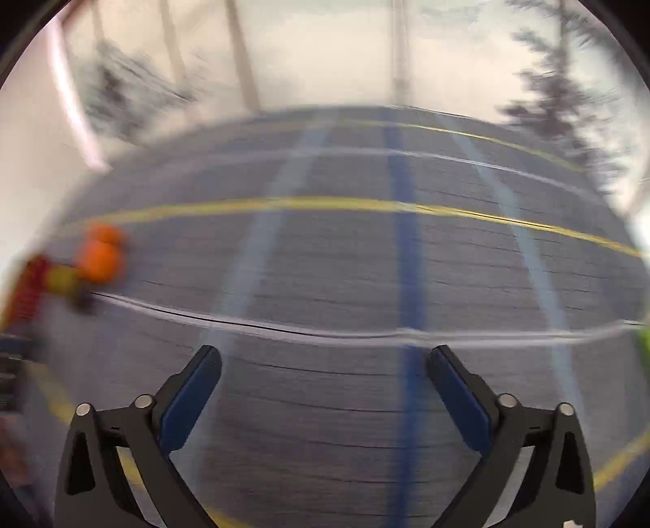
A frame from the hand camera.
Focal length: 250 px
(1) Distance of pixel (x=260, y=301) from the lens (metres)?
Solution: about 0.143 metres
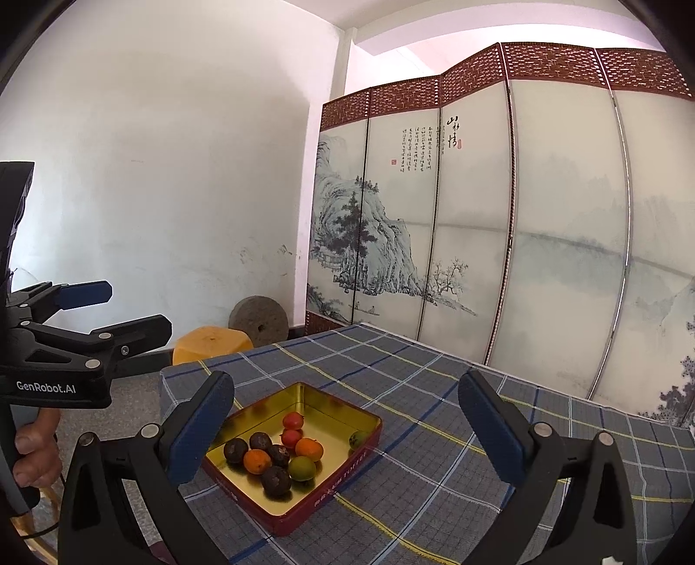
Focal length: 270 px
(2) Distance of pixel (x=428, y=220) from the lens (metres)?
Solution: about 1.321 metres
